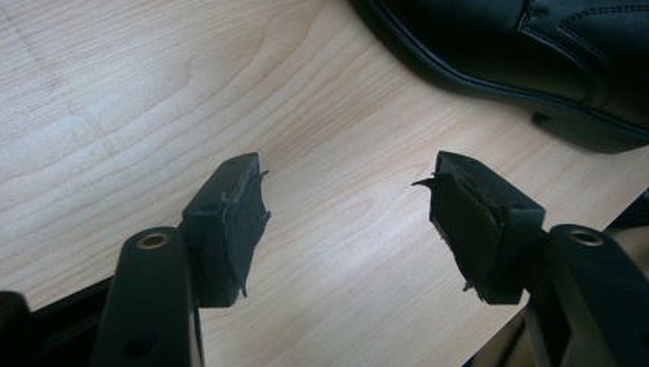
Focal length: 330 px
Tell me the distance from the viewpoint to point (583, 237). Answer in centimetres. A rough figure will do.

roughly 7 centimetres

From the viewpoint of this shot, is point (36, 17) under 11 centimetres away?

no

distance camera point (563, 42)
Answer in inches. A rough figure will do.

roughly 7 inches

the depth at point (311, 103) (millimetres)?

roughly 211 millimetres

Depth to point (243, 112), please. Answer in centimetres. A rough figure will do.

roughly 20 centimetres

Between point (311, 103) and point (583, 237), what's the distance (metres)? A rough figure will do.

roughly 0.17 metres

